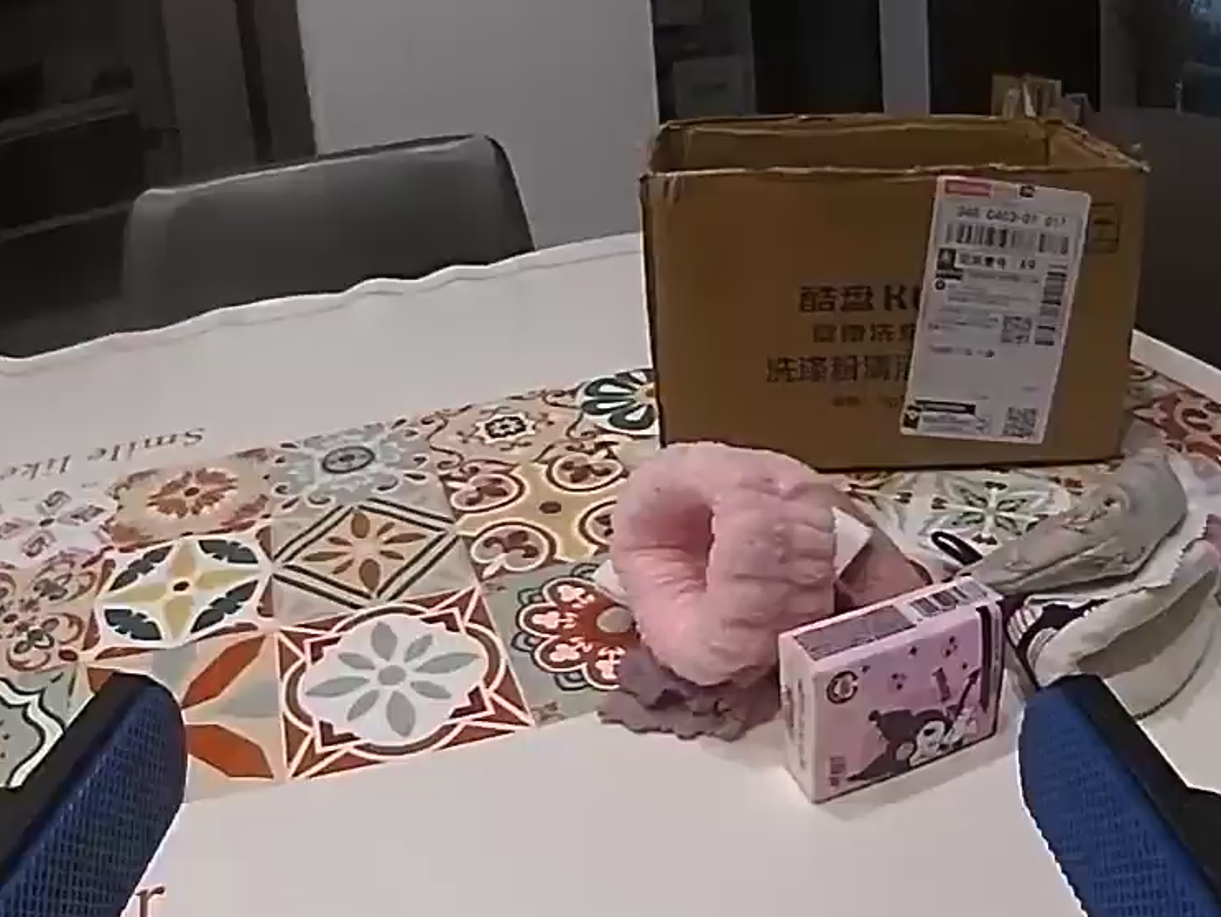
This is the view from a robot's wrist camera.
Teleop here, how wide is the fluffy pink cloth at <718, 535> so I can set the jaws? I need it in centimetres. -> 7.8 centimetres
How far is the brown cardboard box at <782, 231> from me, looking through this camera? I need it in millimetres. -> 434 millimetres
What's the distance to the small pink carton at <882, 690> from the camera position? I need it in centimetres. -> 28.6 centimetres
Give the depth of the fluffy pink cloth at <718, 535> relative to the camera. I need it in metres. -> 0.309 metres
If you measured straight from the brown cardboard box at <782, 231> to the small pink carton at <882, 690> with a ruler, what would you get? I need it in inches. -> 8.6 inches
